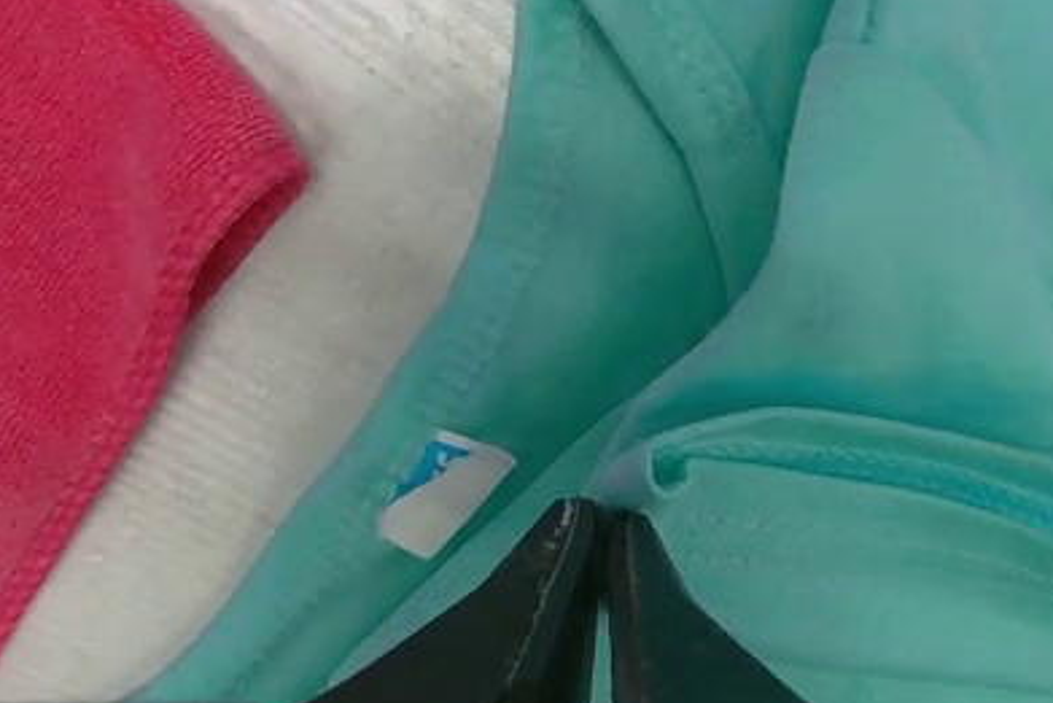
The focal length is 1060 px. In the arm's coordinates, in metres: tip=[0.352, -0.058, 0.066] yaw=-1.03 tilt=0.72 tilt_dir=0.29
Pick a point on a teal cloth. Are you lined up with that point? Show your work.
Teal cloth: pixel (876, 270)
Going straight down, the gripper lands at: (559, 459)
Gap right in the picture: about 0.056 m
Gap up in the picture: about 0.034 m
Picture right, in the arm's axes = (cos(yaw), sin(yaw)) = (cos(-1.03), sin(-1.03)) = (0.515, -0.857)
Picture up, in the arm's axes = (-sin(yaw), cos(yaw)) = (0.857, 0.515)
Move = gap right * picture right + gap up * picture up = 0.056 * (0.515, -0.857) + 0.034 * (0.857, 0.515) = (0.058, -0.030) m
Goal = tip + move = (0.352, -0.058) + (0.058, -0.030) = (0.410, -0.088) m
Distance to move = sqrt(0.058^2 + (-0.030)^2) = 0.065 m
Lined up (within 0.02 m)? 0.065 >= 0.02, so no
